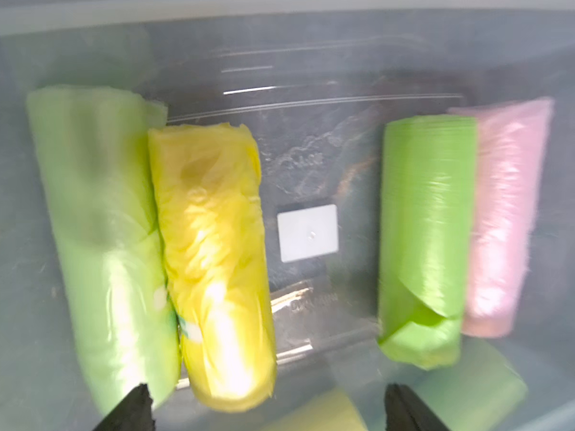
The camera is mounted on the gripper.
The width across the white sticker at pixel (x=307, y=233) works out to 40 millimeters.
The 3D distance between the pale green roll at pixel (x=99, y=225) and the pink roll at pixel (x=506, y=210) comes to 221 millimeters.
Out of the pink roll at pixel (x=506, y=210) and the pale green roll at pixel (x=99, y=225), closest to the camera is the pale green roll.
